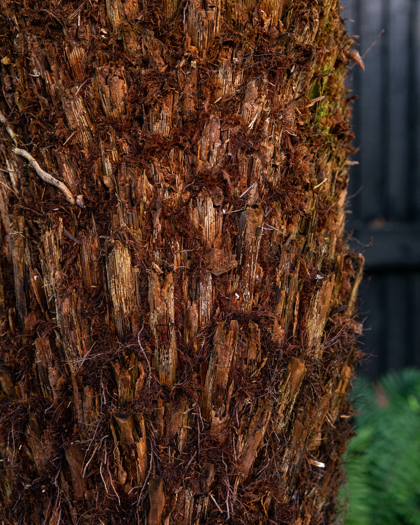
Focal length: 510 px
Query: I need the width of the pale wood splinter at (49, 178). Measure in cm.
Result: 0.7 centimetres.
